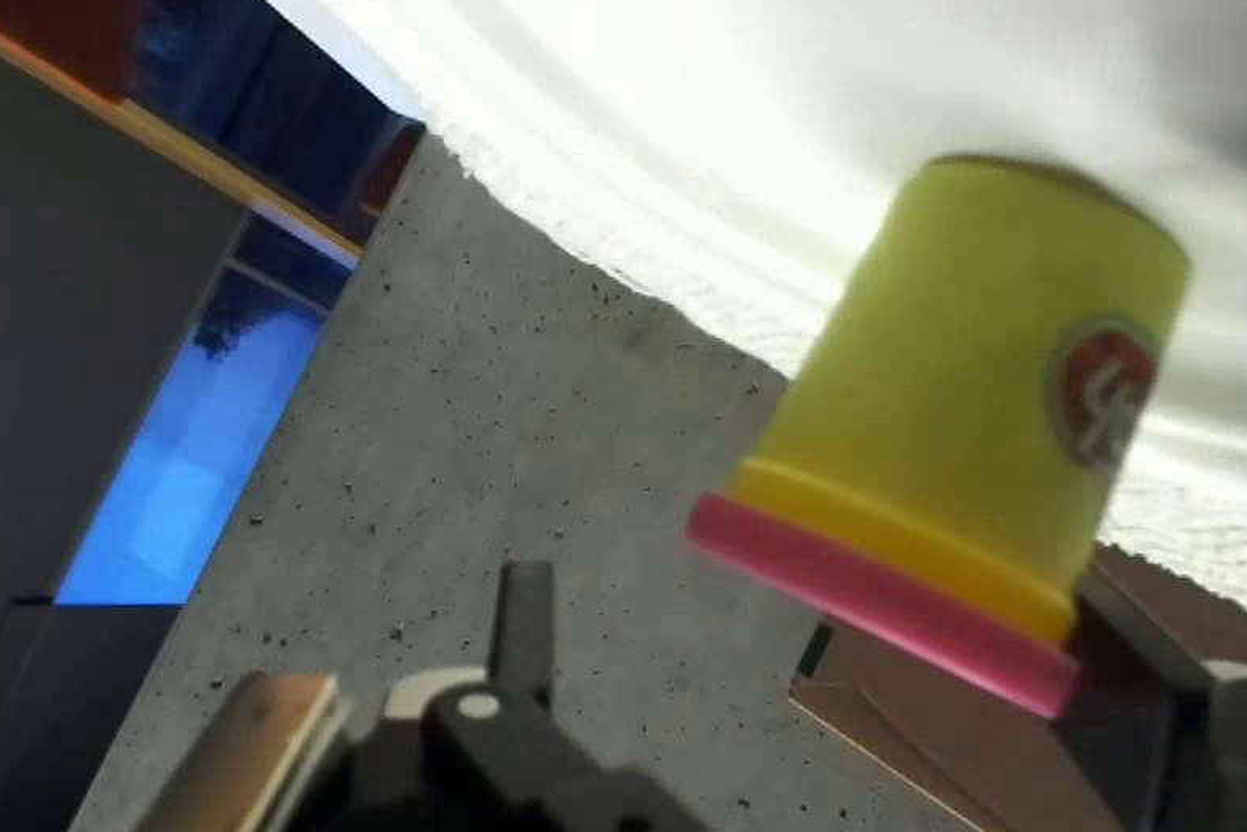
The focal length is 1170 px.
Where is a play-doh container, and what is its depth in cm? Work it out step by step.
Position in the image: (957, 390)
Edge pixels: (867, 631), (1085, 180)
Apparent span = √((1085 - 867)² + (631 - 180)²) = 501 px
Actual span ≈ 5.8 cm
Distance from the camera = focal length × actual span / apparent span = 1170 × 5.8 / 501 = 13.5 cm
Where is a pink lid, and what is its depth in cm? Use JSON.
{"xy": [883, 606], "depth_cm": 12.4}
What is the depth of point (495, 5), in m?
0.161
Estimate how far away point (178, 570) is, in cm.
309.7
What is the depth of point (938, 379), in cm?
13.0
